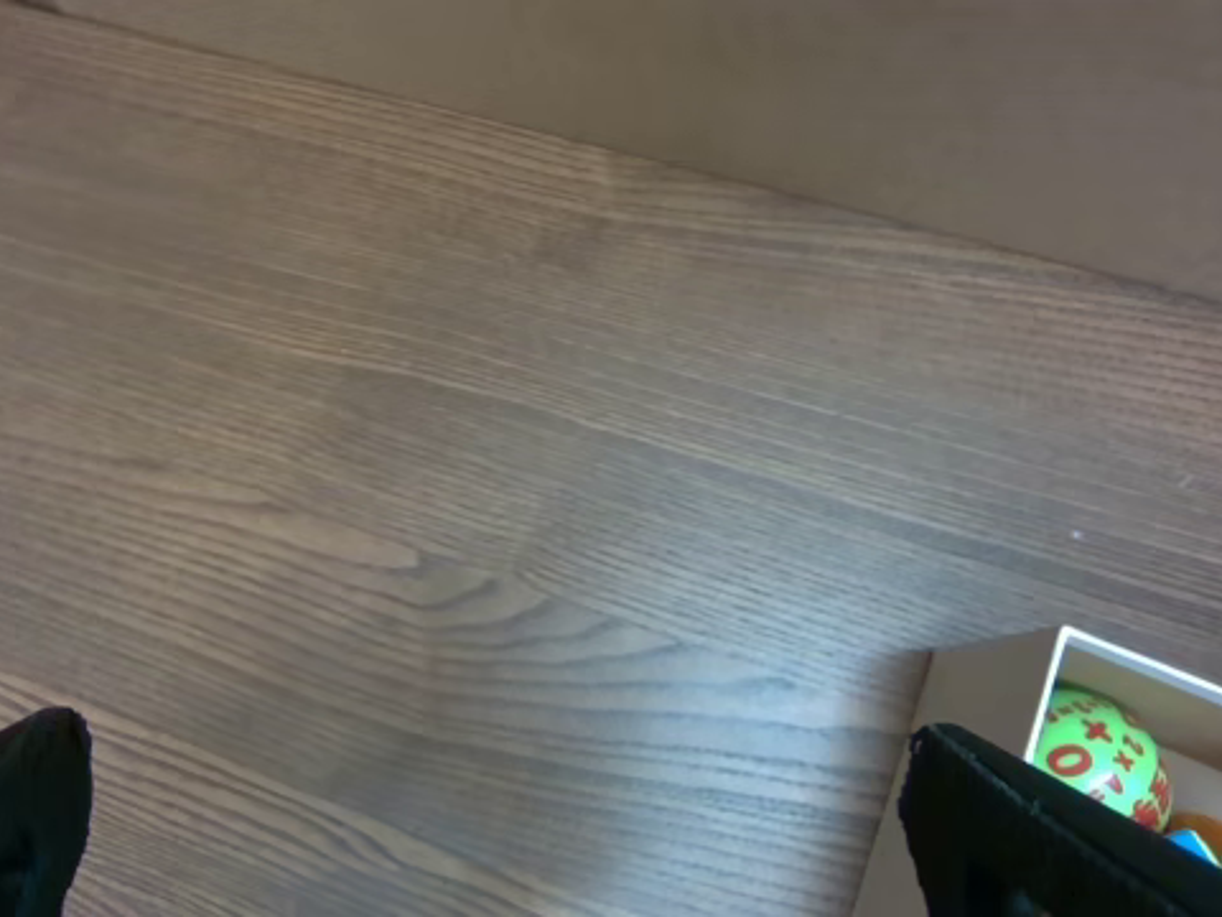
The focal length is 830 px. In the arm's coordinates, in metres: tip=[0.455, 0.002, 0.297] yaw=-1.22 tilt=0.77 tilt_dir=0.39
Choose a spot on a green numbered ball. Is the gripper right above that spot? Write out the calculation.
Green numbered ball: pixel (1095, 747)
Where the gripper would land: (529, 738)
Gap right in the picture ≈ 0.214 m
Gap up in the picture ≈ -0.003 m
Picture right, in the arm's axes = (cos(yaw), sin(yaw)) = (cos(-1.22), sin(-1.22)) = (0.344, -0.939)
Picture up, in the arm's axes = (-sin(yaw), cos(yaw)) = (0.939, 0.344)
Move = gap right × picture right + gap up × picture up = 0.214 × (0.344, -0.939) + (-0.003) × (0.939, 0.344) = (0.071, -0.202) m
Goal = tip + move = (0.455, 0.002) + (0.071, -0.202) = (0.526, -0.200) m
Length of the move = √(0.071² + (-0.202)²) = 0.214 m
Lined up (within 0.02 m)? 0.214 ≥ 0.02, so no
